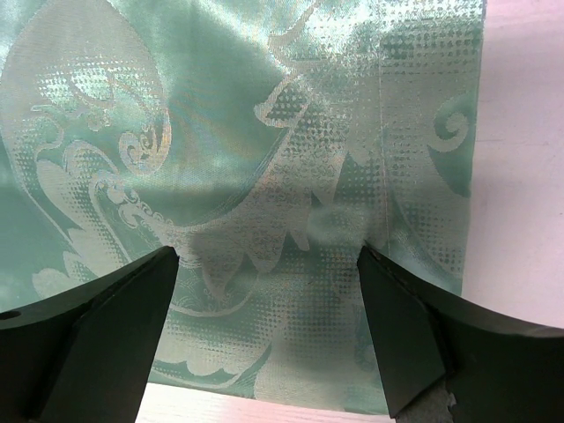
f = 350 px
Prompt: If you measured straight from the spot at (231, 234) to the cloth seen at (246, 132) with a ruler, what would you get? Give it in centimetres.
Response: 4.7 cm

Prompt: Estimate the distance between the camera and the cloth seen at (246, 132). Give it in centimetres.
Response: 13.6 cm

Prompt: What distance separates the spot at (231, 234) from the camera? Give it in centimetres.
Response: 15.6 cm

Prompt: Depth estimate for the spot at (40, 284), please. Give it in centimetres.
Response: 20.0 cm

